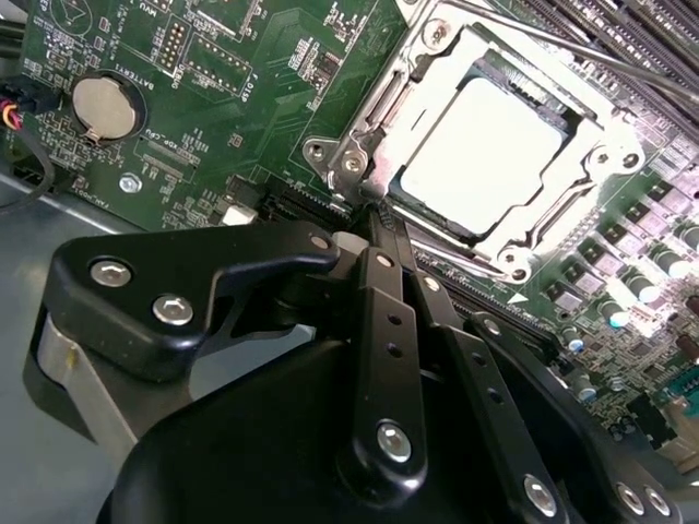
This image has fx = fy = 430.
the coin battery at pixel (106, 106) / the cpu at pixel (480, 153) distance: 12.4cm
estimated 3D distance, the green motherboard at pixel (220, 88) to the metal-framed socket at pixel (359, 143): 5.0cm
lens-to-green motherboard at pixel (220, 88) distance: 14.3cm
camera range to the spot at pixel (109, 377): 6.9cm
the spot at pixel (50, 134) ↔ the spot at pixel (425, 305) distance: 14.3cm
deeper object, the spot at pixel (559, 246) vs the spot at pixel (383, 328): the spot at pixel (559, 246)
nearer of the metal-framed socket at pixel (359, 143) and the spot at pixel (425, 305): the spot at pixel (425, 305)
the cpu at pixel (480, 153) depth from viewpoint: 14.3cm
